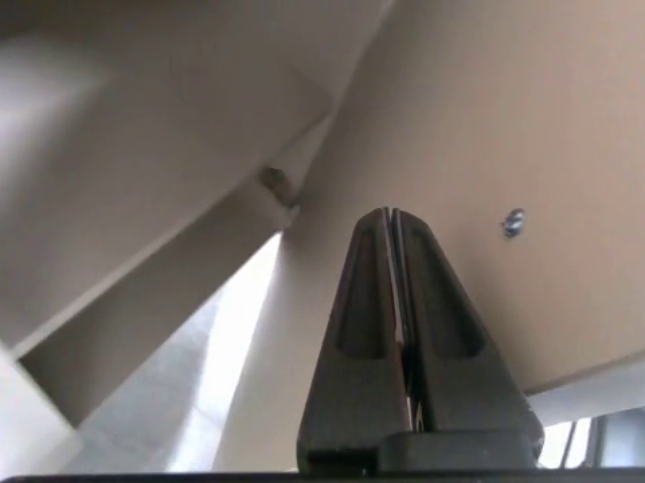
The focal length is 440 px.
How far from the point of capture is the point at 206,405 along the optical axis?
765mm

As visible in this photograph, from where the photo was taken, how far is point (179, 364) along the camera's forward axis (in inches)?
30.63

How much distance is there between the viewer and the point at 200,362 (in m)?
0.792

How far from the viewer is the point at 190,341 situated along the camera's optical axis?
2.627ft

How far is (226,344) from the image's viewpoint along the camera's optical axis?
82.4 cm

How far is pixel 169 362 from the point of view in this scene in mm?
774

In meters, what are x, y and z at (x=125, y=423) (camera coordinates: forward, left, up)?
(0.710, 0.308, -0.287)

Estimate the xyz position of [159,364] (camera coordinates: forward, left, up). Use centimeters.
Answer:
(76.4, 27.4, -20.9)

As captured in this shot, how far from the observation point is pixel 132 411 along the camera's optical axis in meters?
0.721

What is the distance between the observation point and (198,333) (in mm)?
811

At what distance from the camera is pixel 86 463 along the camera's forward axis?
2.212 feet
